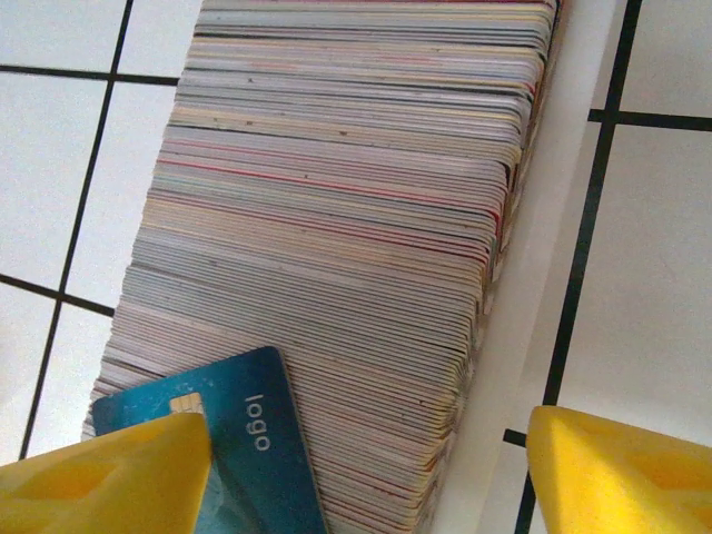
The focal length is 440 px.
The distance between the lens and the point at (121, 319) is 4.3 inches.
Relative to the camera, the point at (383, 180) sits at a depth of 3.6 inches.
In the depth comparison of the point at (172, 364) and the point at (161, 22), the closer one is the point at (172, 364).
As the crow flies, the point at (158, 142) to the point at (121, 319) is 4.0 inches.
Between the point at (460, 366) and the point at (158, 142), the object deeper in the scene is the point at (158, 142).
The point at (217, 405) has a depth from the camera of 3.8 inches.
